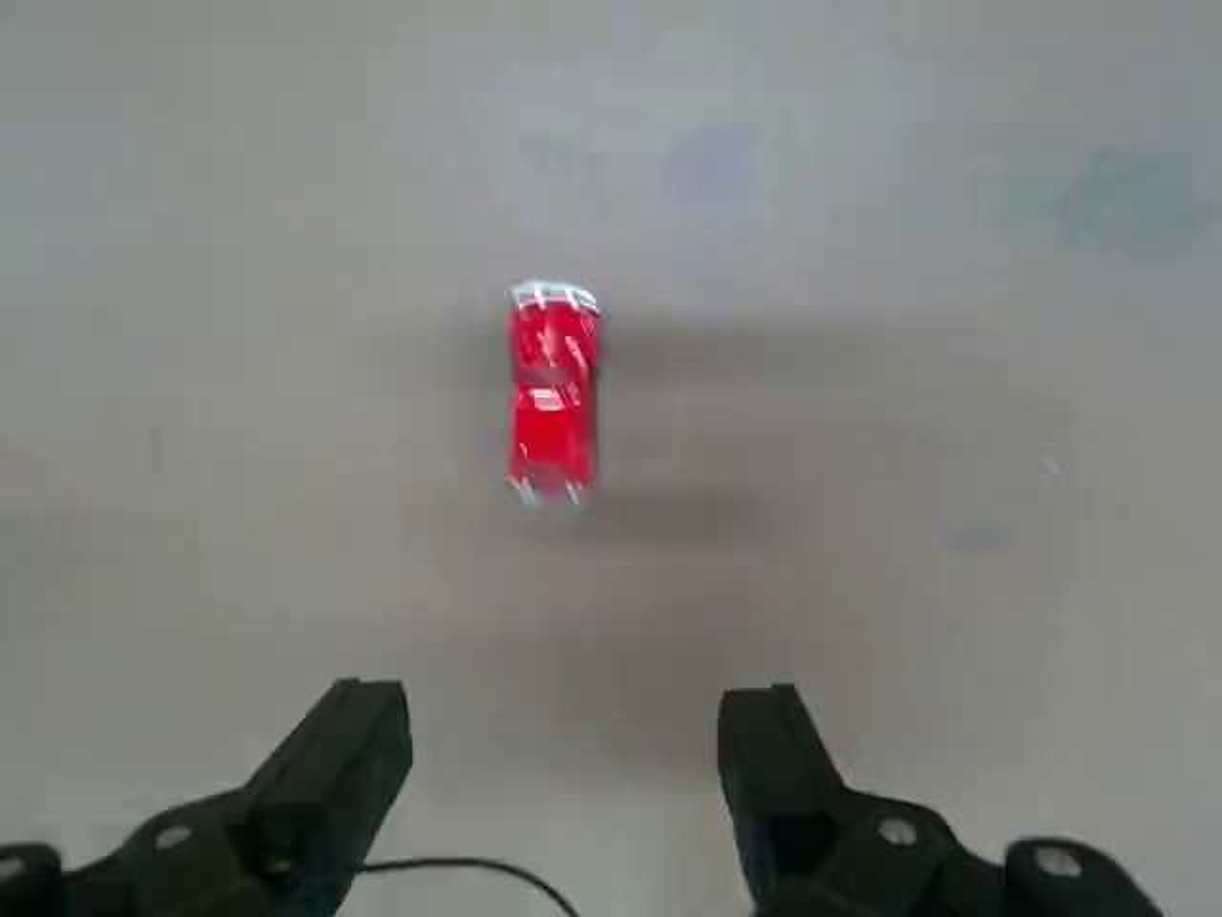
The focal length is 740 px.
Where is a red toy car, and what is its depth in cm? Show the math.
Pixel: (554, 316)
Edges: (553, 281), (553, 499)
Apparent span = 499 − 281 = 218 px
Real span ≈ 12.0 cm
Distance from the camera = focal length × real span / apparent span = 740 × 12.0 / 218 = 40.7 cm
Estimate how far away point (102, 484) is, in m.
0.440
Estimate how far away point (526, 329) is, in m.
0.375
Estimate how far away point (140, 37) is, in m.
0.364
